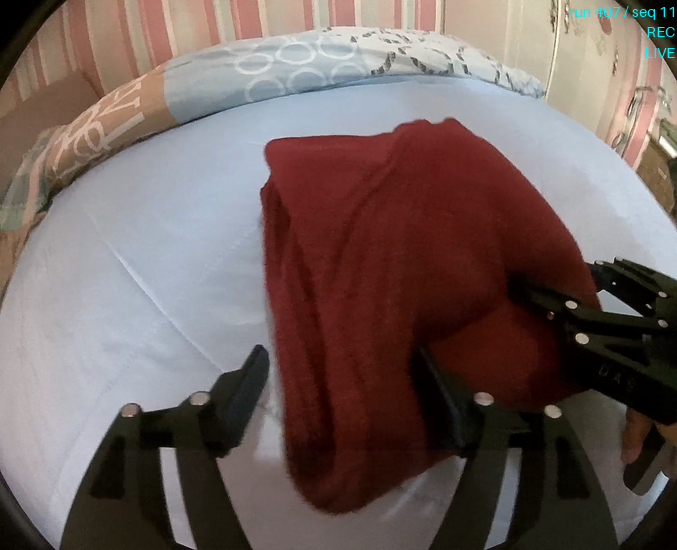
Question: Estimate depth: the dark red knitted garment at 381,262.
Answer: 107 millimetres

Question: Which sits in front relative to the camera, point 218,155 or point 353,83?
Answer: Point 218,155

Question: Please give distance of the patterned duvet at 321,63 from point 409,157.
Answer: 532 millimetres

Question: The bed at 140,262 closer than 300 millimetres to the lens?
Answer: Yes

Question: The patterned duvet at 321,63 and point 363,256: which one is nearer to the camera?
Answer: Point 363,256

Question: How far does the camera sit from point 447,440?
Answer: 67 millimetres

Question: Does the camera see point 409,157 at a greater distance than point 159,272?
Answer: No

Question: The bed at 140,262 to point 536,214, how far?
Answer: 333 millimetres

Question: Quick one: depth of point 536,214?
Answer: 122 millimetres

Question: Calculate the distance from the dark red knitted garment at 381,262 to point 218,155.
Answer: 342 millimetres

